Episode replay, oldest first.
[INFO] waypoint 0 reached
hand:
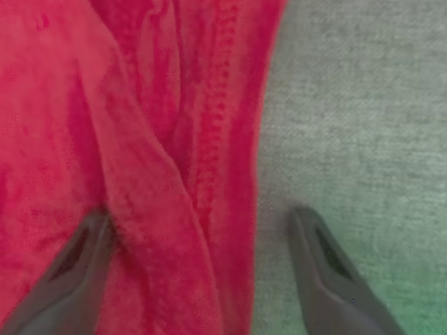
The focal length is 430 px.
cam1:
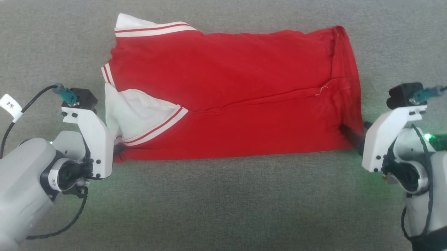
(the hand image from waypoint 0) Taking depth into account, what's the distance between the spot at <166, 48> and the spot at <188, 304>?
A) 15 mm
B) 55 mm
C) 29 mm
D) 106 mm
B
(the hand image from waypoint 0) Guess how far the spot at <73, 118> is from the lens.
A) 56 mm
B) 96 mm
B
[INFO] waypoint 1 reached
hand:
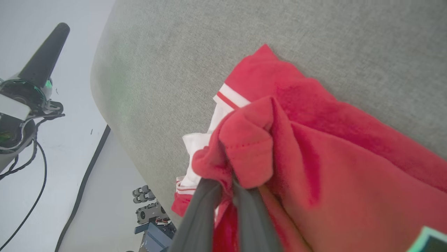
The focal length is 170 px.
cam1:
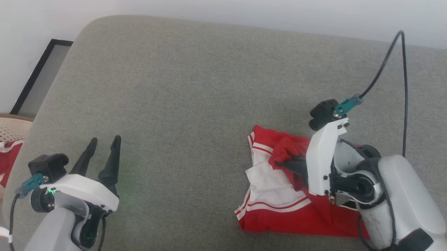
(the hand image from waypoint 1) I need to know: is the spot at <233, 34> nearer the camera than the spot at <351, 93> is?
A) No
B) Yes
A
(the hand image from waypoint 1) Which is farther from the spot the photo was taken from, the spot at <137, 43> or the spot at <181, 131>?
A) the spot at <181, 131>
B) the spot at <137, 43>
B
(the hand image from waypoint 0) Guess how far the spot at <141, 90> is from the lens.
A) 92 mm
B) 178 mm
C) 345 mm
A
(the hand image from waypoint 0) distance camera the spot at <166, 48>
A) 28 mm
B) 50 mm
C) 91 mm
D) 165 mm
C
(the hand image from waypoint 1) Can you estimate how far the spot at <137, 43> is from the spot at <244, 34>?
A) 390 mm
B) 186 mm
B
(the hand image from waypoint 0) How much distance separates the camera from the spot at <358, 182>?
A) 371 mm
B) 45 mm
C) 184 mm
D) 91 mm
D
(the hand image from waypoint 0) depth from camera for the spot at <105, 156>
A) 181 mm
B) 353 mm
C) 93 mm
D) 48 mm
C
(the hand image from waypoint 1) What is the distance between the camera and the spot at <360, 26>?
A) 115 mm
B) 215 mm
A
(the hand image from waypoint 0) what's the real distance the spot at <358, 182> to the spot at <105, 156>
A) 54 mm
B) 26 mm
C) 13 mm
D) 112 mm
A
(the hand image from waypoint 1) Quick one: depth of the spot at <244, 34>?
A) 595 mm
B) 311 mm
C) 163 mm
C
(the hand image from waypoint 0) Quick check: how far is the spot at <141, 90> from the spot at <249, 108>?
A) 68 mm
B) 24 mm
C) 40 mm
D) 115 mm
B
